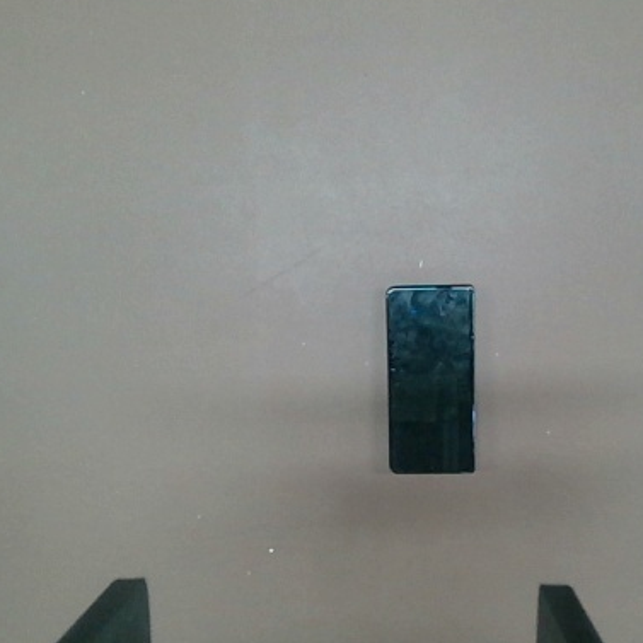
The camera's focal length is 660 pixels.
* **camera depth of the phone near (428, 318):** 54 cm
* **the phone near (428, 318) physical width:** 7 cm
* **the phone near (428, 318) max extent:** 16 cm
